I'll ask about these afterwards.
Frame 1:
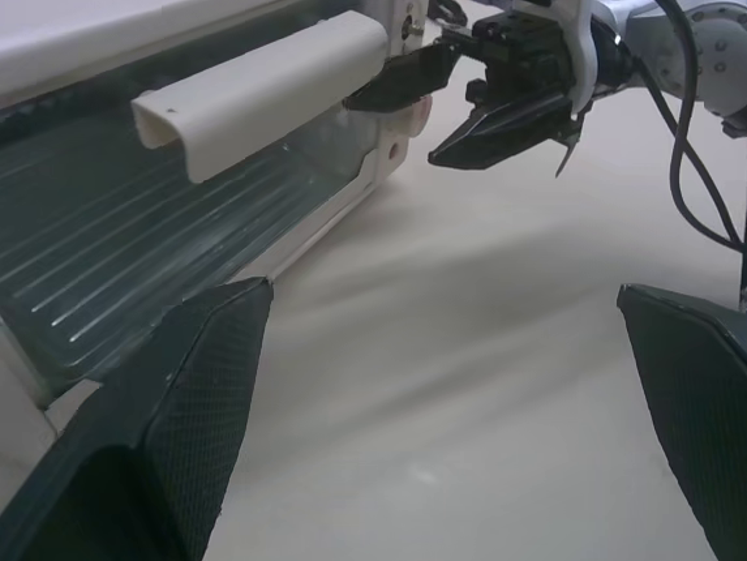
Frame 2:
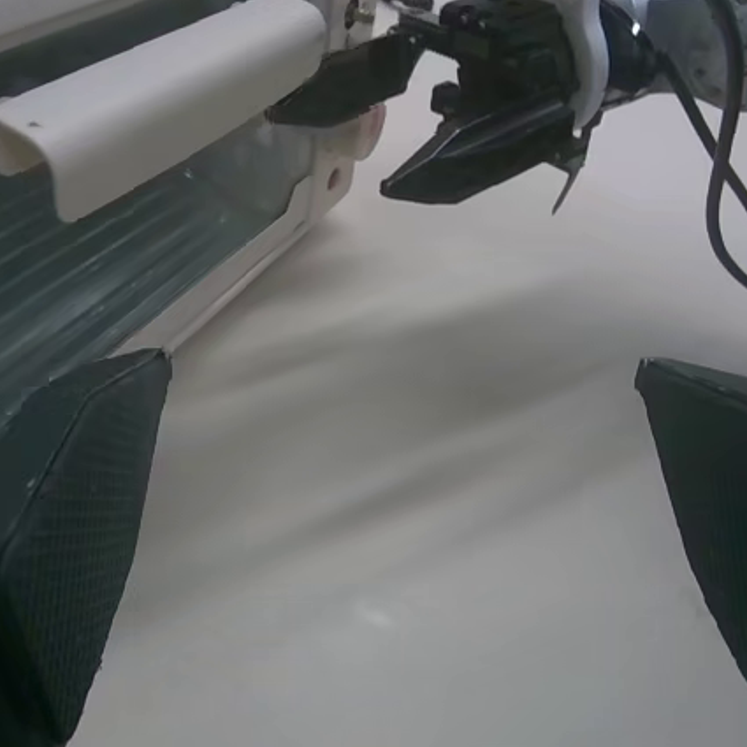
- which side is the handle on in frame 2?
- Left.
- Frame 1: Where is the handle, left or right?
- Left.
